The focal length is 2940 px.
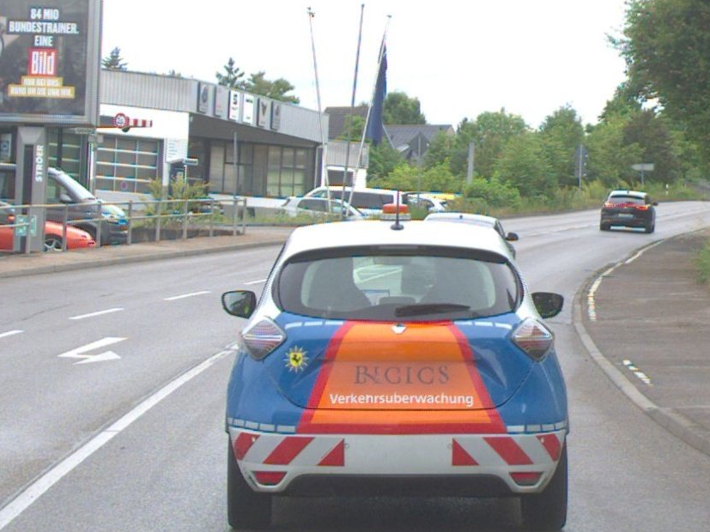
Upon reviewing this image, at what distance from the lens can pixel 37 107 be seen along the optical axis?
2298 inches

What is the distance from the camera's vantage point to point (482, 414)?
540 inches

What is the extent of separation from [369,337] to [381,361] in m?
0.14

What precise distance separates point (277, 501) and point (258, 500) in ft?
0.48

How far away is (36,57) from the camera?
192ft

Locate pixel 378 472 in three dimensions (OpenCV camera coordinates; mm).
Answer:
(110, 954, 13660)

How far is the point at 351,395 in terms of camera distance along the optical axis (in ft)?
44.8

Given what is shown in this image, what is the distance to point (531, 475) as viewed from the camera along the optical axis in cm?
1362

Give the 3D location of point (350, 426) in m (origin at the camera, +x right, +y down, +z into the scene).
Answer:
(-0.02, 0.74, 13.64)

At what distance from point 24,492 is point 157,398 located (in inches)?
294

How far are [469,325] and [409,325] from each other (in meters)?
0.29

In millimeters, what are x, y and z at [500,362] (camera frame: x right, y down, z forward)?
(676, 445, 13587)

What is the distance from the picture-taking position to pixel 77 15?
191 feet

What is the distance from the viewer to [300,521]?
13714 mm

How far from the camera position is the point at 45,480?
55.7ft

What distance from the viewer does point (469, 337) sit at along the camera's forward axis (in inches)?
543
